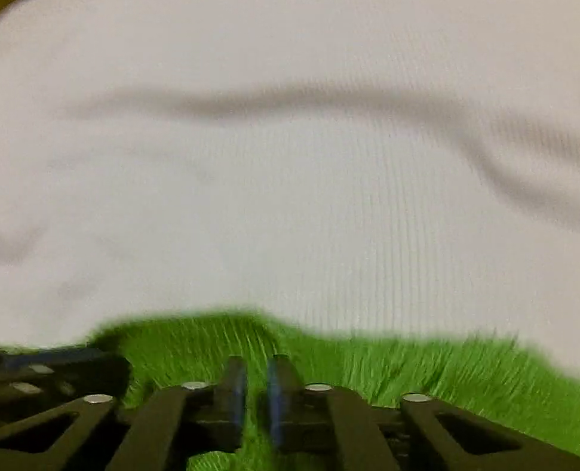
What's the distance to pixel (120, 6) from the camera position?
18.1 in.
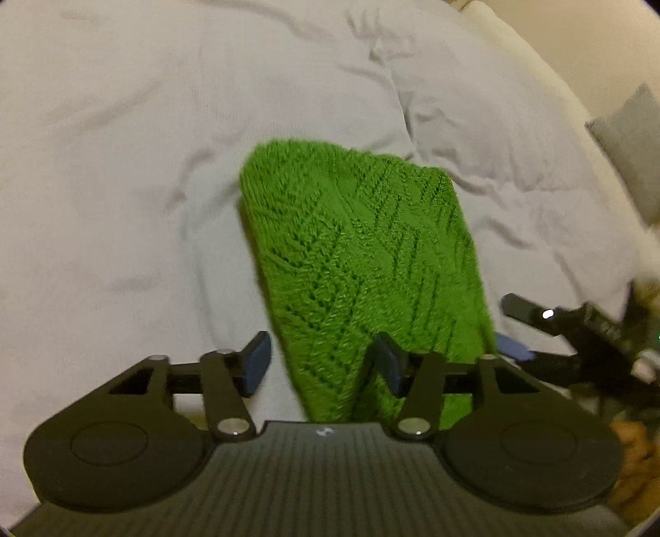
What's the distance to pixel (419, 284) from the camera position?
8.2 in.
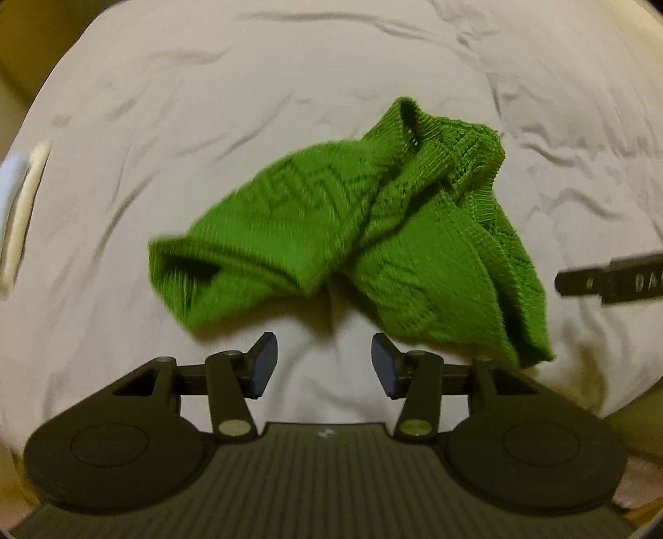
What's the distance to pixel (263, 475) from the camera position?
1.9 in.
